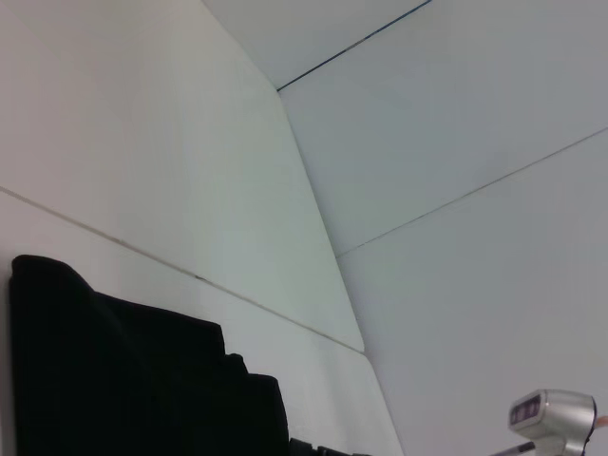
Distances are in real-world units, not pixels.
distance point (467, 377) to point (376, 221) ... 29.2 cm
point (422, 199) → point (357, 348) length ... 26.8 cm
point (357, 348) depth estimate ... 87.8 cm
